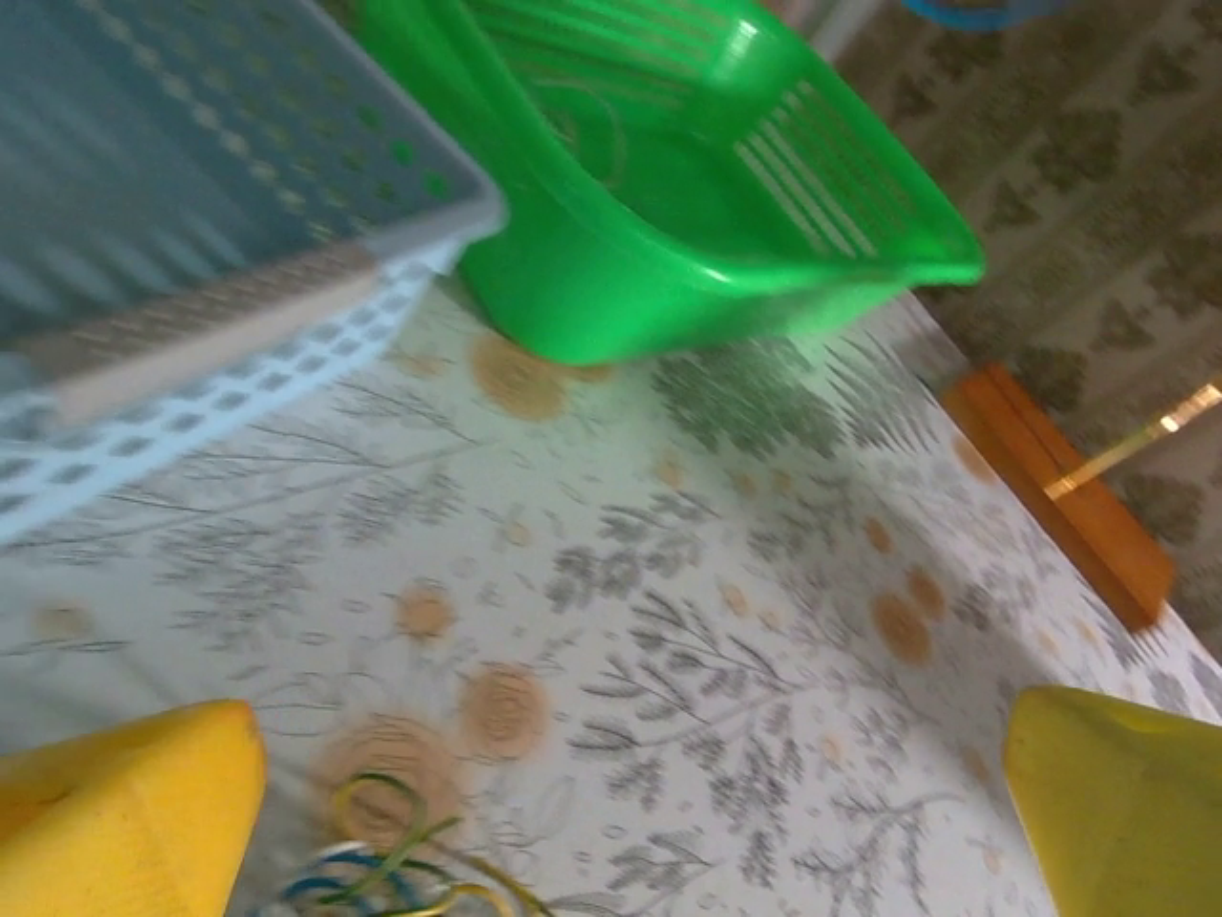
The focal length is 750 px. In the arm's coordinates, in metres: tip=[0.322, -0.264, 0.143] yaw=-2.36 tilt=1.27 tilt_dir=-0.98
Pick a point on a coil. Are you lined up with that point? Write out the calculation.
Coil: pixel (392, 875)
Where the gripper would land if lowered straight down: below the image
Offset right in the image ≈ 0.008 m
Offset up in the image ≈ 0.012 m
Image right, in the arm's axes = (cos(yaw), sin(yaw)) = (cos(-2.36), sin(-2.36)) = (-0.710, -0.704)
Image up, in the arm's axes = (-sin(yaw), cos(yaw)) = (0.704, -0.710)
Move = offset right × image right + offset up × image up = 0.008 × (-0.710, -0.704) + 0.012 × (0.704, -0.710) = (0.003, -0.014) m
Target = tip + move = (0.322, -0.264) + (0.003, -0.014) = (0.325, -0.278) m
Distance to move = √(0.003² + (-0.014)²) = 0.014 m
Lined up (within 0.02 m)? 0.014 < 0.02, so yes
